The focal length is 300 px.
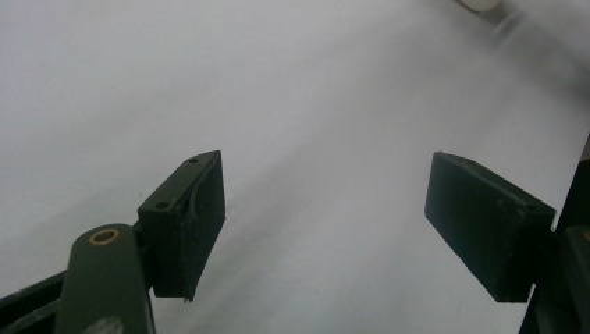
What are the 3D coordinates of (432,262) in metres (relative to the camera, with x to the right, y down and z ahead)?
(0.078, 0.054, 0.172)

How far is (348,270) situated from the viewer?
157mm

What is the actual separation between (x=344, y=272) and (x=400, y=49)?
19.0 cm

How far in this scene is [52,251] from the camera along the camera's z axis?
12.6cm

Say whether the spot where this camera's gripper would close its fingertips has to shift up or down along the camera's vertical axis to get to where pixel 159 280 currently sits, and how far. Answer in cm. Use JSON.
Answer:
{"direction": "down", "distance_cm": 2.4}

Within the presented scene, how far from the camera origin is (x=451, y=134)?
8.76 inches

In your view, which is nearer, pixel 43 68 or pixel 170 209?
pixel 170 209

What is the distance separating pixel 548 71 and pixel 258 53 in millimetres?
291

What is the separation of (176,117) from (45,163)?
64 mm

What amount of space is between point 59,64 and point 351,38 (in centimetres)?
19.7

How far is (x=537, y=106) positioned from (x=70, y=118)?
0.35 m

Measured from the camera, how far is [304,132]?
18.8 centimetres

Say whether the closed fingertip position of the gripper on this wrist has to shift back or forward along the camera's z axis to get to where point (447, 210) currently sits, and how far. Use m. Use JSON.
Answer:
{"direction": "back", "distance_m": 0.017}

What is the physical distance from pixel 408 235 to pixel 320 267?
5.8cm

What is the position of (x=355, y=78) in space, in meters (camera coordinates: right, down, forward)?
(0.044, -0.065, 0.221)

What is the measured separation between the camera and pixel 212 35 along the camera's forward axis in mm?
204

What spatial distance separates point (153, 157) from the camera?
0.16 m

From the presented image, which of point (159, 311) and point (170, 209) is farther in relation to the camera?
point (159, 311)

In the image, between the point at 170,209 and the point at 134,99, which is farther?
the point at 134,99

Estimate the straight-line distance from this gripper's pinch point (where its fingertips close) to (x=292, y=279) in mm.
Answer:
65

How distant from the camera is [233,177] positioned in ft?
0.54

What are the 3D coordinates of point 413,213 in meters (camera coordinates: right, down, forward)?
(0.072, 0.028, 0.183)

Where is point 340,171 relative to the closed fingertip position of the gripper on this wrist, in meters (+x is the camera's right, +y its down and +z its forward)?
(0.017, 0.001, 0.071)

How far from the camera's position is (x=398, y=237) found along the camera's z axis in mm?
173

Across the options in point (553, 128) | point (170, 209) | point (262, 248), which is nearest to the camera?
point (170, 209)

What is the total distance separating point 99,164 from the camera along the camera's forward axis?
0.15 metres

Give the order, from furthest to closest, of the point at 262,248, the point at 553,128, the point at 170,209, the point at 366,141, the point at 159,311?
the point at 553,128
the point at 366,141
the point at 262,248
the point at 159,311
the point at 170,209
